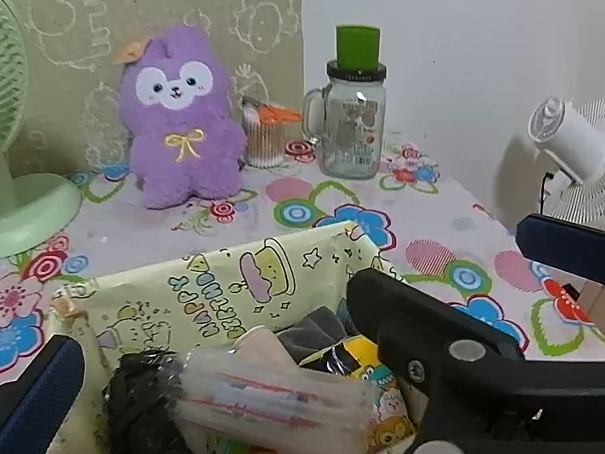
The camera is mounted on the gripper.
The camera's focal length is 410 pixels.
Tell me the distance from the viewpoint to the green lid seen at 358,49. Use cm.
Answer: About 42.1 centimeters from the camera.
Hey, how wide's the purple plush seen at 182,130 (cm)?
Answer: I'd put it at 12.9 centimeters.
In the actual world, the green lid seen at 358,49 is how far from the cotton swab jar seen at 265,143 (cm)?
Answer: They're about 17.2 centimeters apart.
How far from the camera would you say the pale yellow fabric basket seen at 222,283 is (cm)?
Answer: About 24.9 centimeters.
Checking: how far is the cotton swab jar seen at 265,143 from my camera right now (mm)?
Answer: Its depth is about 523 millimeters.
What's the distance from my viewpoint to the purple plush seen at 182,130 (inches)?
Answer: I'd say 17.5 inches.
